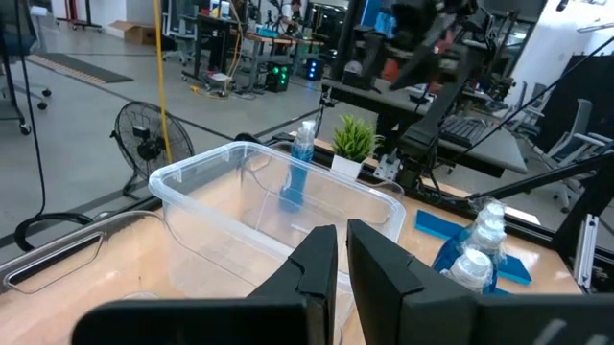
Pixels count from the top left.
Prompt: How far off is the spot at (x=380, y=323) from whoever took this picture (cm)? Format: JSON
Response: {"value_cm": 7.2}

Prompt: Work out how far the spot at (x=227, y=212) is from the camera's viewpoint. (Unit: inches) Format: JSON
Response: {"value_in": 18.1}

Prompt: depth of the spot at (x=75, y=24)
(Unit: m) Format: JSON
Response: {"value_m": 5.221}

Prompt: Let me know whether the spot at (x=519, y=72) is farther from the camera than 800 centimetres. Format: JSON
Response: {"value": false}

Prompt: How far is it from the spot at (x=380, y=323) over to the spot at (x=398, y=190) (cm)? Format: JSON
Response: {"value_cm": 72.9}

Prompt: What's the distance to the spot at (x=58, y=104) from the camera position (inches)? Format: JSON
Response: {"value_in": 111.0}

